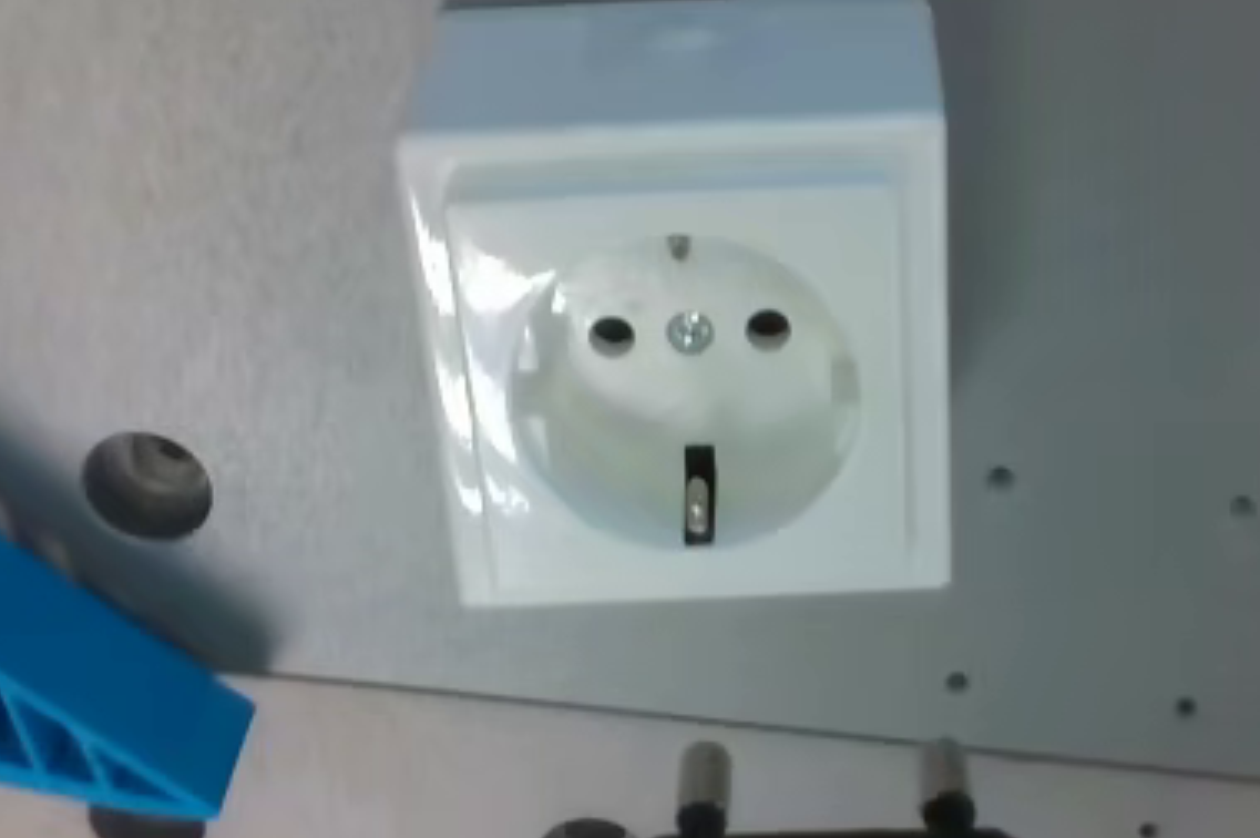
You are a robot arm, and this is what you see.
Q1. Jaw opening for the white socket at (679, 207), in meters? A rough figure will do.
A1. Maybe 0.06 meters.

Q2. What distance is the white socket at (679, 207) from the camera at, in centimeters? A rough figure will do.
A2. Its depth is about 22 centimeters.

